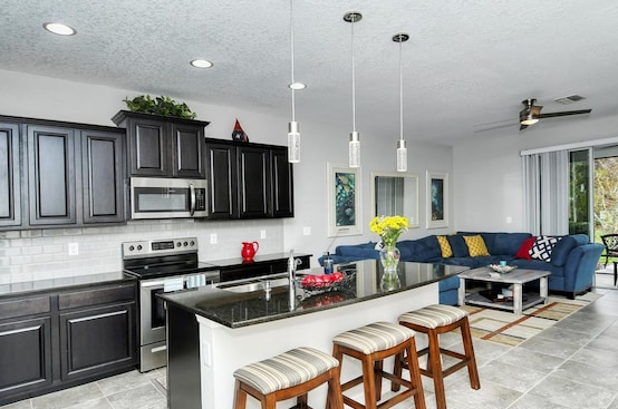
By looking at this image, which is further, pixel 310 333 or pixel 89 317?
pixel 89 317

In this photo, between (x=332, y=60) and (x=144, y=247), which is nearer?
(x=332, y=60)

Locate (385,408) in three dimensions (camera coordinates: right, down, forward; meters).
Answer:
(0.45, 1.19, 2.27)

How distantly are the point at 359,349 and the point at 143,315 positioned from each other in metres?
2.20

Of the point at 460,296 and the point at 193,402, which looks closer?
the point at 193,402

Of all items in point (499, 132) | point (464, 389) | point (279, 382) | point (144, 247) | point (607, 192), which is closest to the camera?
point (279, 382)

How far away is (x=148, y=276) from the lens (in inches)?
140

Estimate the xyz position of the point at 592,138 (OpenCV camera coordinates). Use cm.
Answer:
(457, -106, 628)

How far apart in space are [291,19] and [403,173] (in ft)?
16.1

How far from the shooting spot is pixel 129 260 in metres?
3.95

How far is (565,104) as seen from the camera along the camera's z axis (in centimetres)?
495

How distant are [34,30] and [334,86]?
2.55 m

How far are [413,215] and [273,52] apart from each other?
496 cm

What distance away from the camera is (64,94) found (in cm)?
371

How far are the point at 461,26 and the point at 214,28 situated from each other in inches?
68.3

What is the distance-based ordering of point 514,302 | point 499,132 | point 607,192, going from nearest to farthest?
point 514,302
point 499,132
point 607,192

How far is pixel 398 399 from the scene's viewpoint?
7.77 ft

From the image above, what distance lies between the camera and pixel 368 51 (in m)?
3.20

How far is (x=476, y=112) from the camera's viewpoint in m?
5.35

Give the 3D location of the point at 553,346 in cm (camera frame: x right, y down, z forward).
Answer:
(243, 141, 387)

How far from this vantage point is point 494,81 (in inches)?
160

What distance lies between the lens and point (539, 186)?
6.96m

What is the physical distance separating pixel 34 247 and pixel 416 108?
444cm
